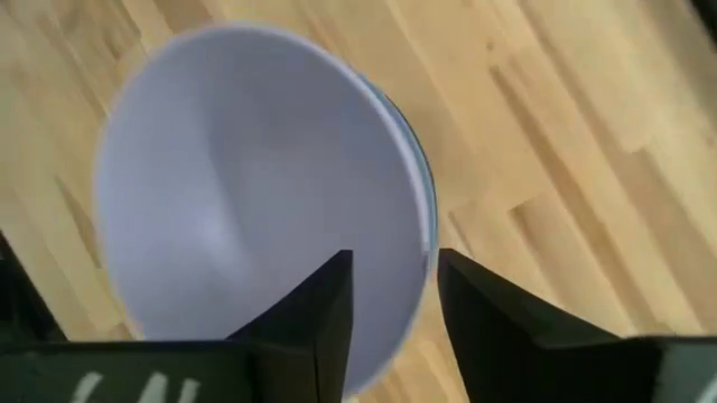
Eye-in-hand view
Measured in 3D, the distance from the spot at (230, 19) to the spot at (534, 188) is 32 cm.
The direct distance between the spot at (650, 48) and the spot at (691, 244) works out to 16 cm.
The camera's distance to the spot at (38, 86) is greater than its distance to the spot at (691, 244) by 13 cm.
Straight-line distance, the spot at (445, 337) to the spot at (38, 86): 52 cm.
